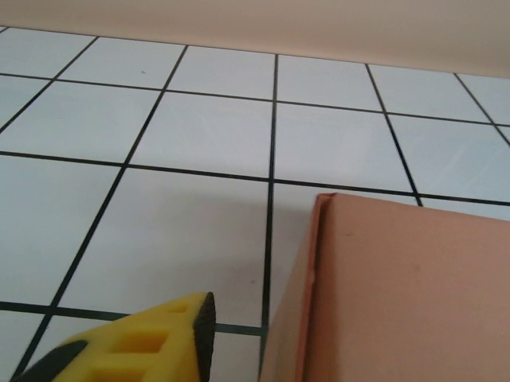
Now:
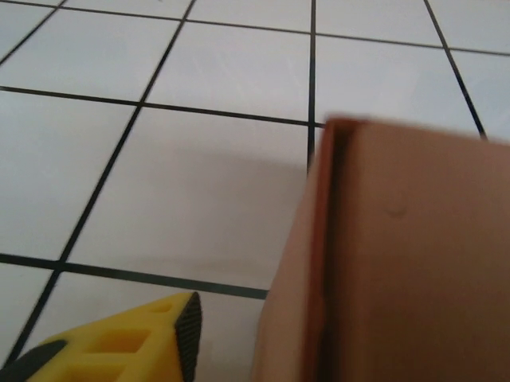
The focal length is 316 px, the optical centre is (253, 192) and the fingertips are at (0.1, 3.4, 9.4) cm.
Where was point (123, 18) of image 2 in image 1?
[110, 89]
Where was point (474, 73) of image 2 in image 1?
[407, 134]
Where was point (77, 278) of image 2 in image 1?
[67, 320]
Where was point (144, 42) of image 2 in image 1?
[129, 110]
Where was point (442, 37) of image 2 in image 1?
[382, 103]
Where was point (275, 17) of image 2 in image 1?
[243, 87]
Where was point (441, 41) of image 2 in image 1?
[381, 107]
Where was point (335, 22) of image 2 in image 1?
[294, 92]
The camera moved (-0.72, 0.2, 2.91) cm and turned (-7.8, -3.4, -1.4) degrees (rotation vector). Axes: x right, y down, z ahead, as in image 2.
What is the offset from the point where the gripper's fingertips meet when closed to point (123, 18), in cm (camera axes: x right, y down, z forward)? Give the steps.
Same point in image 1: (110, 89)
Lens distortion: small
With the camera's turn undone = (110, 89) rotated by (7.8, 3.4, 1.4) degrees = (128, 39)
Parallax in y = 39 - 18 = 21 px
Pixels from centre = 39 - 192 = -153 px
Depth = (focal length * move down - pixels from centre * move ahead) / parallax = (316 * 0.2 - (-153) * 2.91) / 21 = (63.2 - (-445.23)) / 21 = 508.43 / 21 = 24.2 cm
Right of the camera ~ -10.1 cm
Down from the camera ~ -13.5 cm
From the fingertips = (right, down, depth) - fingertips = (-10.1, -13.5, 24.2) - (0.1, 3.4, 9.4) = (-10.2, -16.9, 14.8) cm
Between the fingers? no
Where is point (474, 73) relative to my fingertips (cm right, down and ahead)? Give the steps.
Same point in image 1: (407, 134)
Lens distortion: small
With the camera's turn undone = (407, 134) rotated by (7.8, 3.4, 1.4) degrees = (439, 90)
Parallax in x = 439 - 474 = -35 px
Pixels from centre = 439 - 253 = 186 px
Depth = (focal length * move right - pixels from centre * move ahead) / parallax = (316 * (-0.72) - 186 * 2.91) / (-35) = (-227.52 - 541.26) / (-35) = -768.78 / (-35) = 22.0 cm
Right of the camera ~ 15.6 cm
Down from the camera ~ -8.4 cm
From the fingertips = (right, down, depth) - fingertips = (15.6, -8.4, 22.0) - (0.1, 3.4, 9.4) = (15.5, -11.8, 12.6) cm
Between the fingers? no
